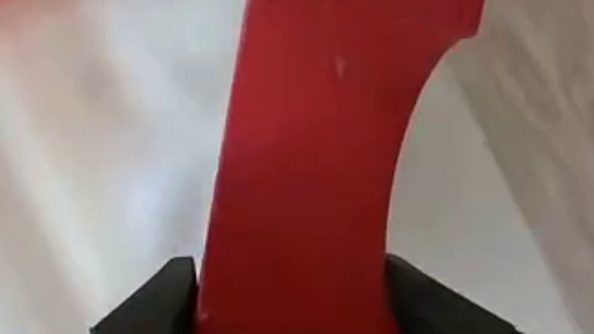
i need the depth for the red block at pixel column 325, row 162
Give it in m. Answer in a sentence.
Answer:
The red block at pixel column 325, row 162 appears at a camera distance of 0.088 m.
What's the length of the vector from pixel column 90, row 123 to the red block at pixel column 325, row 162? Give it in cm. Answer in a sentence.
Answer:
The vector from pixel column 90, row 123 to the red block at pixel column 325, row 162 has a length of 11.9 cm.
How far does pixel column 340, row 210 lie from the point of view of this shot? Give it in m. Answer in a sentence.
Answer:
Seen from the camera, pixel column 340, row 210 lies at a depth of 0.088 m.
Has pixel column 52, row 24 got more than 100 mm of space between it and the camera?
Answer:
Yep
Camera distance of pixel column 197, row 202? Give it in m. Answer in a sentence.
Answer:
Pixel column 197, row 202 sits 0.185 m from the camera.
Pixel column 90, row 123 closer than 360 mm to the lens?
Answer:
Yep
